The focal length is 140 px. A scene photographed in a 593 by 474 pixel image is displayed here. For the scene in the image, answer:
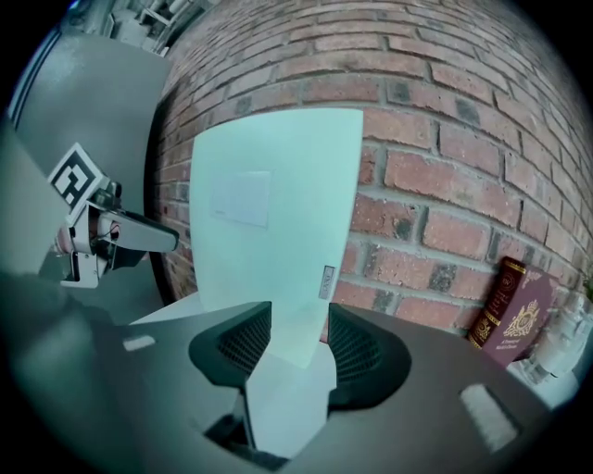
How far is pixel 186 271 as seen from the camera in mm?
376

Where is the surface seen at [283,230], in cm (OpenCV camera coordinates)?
(-1.4, -0.3, 13.0)

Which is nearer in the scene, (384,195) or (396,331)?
(396,331)

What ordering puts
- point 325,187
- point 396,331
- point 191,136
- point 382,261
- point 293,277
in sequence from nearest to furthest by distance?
point 396,331, point 325,187, point 293,277, point 382,261, point 191,136

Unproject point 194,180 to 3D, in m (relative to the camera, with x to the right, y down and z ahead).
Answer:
(-0.161, -0.082, 0.178)

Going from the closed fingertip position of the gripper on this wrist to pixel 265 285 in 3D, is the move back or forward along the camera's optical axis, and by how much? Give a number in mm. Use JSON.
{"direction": "forward", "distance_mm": 51}

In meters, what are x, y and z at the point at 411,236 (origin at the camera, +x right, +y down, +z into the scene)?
(0.136, 0.002, 0.142)

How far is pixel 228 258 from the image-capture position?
0.17 metres

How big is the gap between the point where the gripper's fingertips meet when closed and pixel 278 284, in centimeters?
4.6

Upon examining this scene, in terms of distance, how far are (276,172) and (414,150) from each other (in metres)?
0.16

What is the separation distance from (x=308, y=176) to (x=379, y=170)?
0.308 ft

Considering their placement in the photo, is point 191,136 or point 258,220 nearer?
point 258,220

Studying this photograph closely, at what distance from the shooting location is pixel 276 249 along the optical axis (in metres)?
0.13

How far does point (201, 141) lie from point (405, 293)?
36.2 centimetres

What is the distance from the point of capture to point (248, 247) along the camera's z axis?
0.467ft

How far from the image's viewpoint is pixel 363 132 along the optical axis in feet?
0.46

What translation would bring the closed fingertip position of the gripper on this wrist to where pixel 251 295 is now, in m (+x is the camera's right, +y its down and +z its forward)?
(-0.055, 0.027, 0.062)

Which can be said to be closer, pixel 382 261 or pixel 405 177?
pixel 405 177

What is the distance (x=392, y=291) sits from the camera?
6.31 inches

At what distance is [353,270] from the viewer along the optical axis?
0.582ft

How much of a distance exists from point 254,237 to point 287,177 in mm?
66

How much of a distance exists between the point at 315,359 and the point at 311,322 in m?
0.11

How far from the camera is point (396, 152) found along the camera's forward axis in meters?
0.13

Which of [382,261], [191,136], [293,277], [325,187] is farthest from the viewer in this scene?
[191,136]

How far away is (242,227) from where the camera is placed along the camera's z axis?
0.15m

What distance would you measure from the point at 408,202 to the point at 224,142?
0.23 metres

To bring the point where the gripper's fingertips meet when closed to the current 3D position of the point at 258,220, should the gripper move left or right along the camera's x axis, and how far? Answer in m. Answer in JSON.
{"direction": "left", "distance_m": 0.036}
